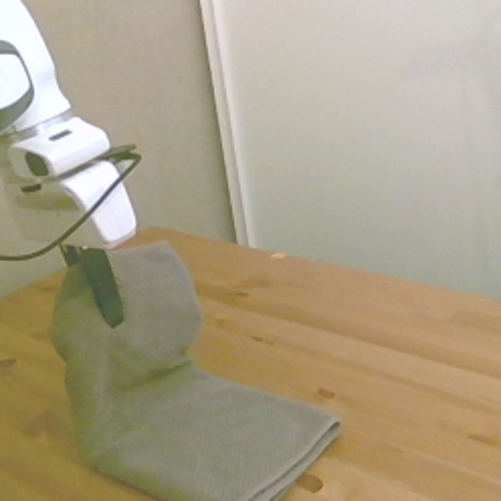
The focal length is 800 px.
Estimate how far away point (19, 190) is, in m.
0.838
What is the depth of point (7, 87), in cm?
68.6
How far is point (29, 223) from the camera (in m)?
0.847
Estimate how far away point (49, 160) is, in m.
0.710
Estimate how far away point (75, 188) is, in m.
0.713
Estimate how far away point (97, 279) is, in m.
0.803
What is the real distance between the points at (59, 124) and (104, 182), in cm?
7.9
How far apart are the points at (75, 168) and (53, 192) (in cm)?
6.3
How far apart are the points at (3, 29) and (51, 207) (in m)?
0.179
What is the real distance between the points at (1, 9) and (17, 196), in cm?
21.5
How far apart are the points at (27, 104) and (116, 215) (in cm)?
12.7
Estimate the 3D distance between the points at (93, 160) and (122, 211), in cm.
5.4
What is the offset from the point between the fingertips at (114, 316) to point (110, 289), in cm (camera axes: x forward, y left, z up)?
-1.7, 0.1, 3.0
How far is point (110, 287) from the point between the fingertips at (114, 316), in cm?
3.7
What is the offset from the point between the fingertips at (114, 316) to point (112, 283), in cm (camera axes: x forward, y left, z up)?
-1.6, -0.1, 3.6
